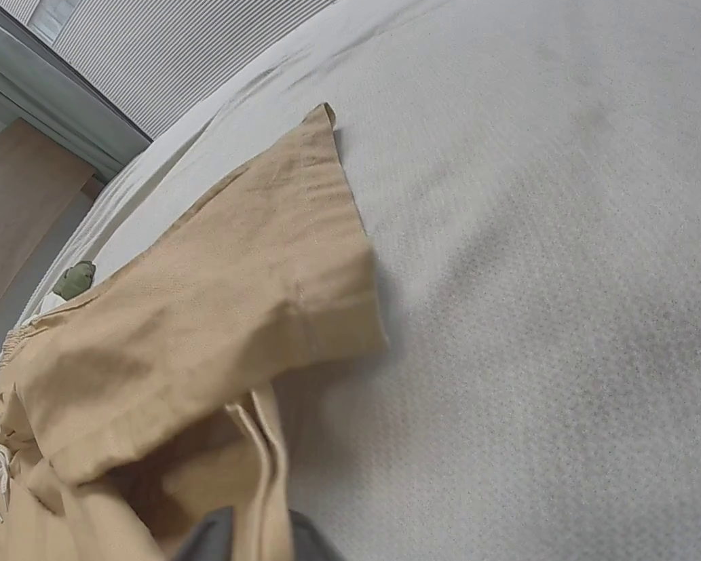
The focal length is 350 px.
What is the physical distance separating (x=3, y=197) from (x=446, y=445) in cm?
136.8

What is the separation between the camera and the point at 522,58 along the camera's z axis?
0.180 metres

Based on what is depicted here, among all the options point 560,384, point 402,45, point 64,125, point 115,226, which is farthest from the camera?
point 64,125

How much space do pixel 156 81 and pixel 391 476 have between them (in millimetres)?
1384

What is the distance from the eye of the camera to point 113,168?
3.725ft

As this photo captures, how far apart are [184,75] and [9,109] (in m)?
0.701

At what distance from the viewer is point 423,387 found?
0.100 metres

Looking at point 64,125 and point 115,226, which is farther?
point 64,125

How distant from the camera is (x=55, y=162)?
39.16 inches

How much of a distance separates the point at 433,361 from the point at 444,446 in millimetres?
25

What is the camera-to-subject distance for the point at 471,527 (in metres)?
0.070

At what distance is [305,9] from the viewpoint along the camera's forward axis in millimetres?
935

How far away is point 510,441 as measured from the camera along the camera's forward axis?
79 millimetres

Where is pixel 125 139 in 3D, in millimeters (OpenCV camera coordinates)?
(-777, -544, 1071)

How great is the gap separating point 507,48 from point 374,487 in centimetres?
24.0

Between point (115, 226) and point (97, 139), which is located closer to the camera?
point (115, 226)

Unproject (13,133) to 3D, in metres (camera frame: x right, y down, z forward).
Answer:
(-1.169, -0.600, 0.867)

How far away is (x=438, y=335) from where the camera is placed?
0.108 metres

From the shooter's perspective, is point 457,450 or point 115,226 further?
point 115,226

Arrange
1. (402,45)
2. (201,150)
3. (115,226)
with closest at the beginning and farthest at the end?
1. (402,45)
2. (201,150)
3. (115,226)

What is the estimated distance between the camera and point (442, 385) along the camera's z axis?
9.7 cm

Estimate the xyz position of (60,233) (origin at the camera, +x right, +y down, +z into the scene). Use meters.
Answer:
(-1.001, -0.203, 0.968)

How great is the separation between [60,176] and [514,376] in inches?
58.17
